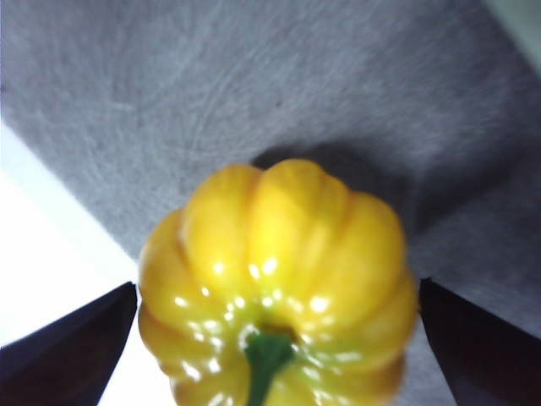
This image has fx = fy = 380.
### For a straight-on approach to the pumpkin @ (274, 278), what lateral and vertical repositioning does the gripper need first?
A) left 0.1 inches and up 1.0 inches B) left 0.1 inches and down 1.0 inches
A

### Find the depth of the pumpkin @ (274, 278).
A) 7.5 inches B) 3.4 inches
B

